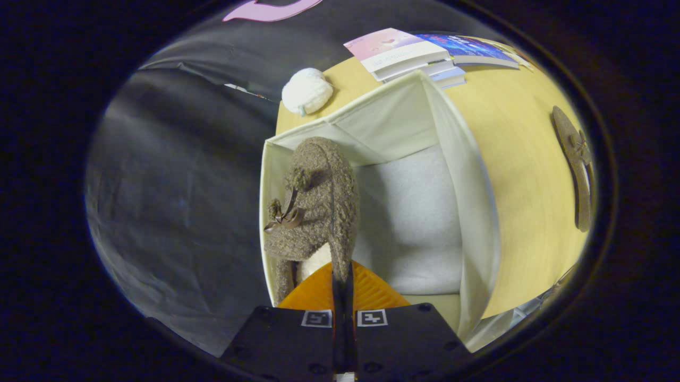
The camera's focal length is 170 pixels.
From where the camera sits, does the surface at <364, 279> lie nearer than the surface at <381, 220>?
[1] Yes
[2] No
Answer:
[1]
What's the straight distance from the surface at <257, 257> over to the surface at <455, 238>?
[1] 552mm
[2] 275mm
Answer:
[1]
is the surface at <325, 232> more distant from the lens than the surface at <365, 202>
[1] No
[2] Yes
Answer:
[1]
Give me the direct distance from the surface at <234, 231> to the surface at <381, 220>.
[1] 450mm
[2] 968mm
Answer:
[1]
